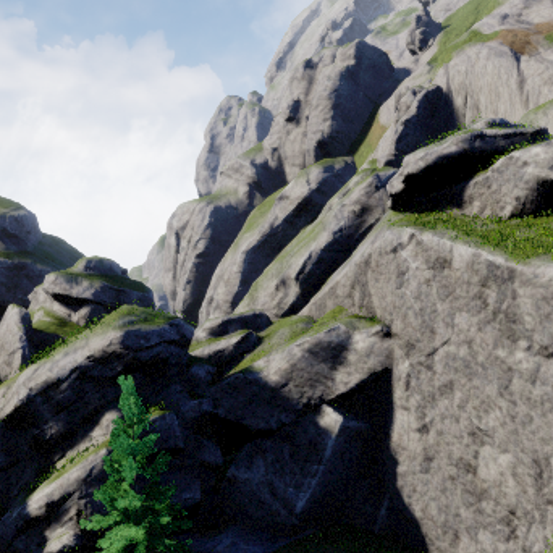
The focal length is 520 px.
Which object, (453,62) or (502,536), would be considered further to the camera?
(453,62)

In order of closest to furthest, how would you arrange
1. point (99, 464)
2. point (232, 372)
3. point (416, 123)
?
point (99, 464)
point (232, 372)
point (416, 123)

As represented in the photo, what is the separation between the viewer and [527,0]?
64.3m

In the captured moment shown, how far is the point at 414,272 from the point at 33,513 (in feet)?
80.3

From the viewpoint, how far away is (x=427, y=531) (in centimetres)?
3195

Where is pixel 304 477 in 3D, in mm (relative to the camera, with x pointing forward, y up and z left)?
(33304, -11574, -1448)

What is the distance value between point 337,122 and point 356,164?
6.92 metres

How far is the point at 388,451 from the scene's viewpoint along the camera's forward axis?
34.6 m

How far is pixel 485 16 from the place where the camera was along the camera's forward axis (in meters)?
69.4

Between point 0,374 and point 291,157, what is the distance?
2038 inches

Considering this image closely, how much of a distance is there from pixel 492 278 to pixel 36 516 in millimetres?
26438

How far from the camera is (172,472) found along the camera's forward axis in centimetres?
3096

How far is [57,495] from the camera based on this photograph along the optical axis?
28.2 meters

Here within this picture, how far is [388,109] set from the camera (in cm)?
7111

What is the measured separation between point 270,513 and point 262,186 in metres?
50.0

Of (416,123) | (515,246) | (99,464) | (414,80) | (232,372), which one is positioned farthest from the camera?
(414,80)

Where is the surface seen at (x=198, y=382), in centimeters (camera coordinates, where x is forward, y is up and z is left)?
(3245, -618, 491)

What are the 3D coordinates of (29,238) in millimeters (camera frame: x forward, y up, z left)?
(60824, 4766, 30376)

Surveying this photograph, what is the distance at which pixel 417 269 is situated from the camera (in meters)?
30.5

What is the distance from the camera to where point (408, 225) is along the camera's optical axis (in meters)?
31.9

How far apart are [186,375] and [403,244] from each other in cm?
1509

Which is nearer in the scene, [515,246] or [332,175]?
[515,246]

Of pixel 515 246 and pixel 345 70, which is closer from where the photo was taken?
pixel 515 246
